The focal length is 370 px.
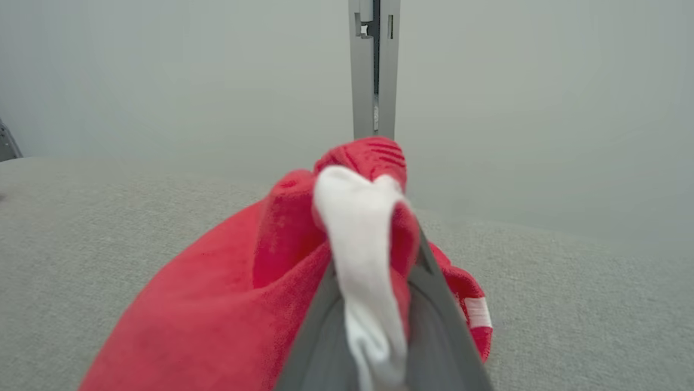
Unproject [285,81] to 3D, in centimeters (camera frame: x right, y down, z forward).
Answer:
(-10.6, -20.2, 66.4)

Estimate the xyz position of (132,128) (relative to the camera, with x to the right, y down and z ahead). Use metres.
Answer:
(-0.470, -0.147, 0.844)

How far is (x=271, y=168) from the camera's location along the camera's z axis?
0.776m

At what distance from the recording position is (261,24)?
626 millimetres

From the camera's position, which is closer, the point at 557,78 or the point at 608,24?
the point at 608,24

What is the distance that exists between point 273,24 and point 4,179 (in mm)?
420

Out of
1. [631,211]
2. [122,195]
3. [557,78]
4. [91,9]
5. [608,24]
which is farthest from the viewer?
[91,9]

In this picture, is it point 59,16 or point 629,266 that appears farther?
point 59,16

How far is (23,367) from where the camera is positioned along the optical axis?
22.5 cm

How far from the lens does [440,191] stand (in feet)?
2.217

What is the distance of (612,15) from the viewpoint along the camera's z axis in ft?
1.497

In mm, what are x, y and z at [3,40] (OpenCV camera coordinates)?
(-760, -343, 834)

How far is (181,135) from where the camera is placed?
80.9 cm

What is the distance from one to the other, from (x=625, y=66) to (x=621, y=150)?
12.6 cm

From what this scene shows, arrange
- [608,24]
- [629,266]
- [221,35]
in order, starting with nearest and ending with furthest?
[629,266] < [608,24] < [221,35]

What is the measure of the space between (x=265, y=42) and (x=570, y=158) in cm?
53.4

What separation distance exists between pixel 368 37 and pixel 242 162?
0.373 metres

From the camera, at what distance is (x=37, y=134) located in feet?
3.168

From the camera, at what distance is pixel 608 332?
228 millimetres

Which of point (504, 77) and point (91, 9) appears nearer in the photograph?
point (504, 77)

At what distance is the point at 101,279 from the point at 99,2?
660 mm

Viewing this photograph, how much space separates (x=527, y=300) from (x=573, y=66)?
40.6 cm

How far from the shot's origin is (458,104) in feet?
1.923
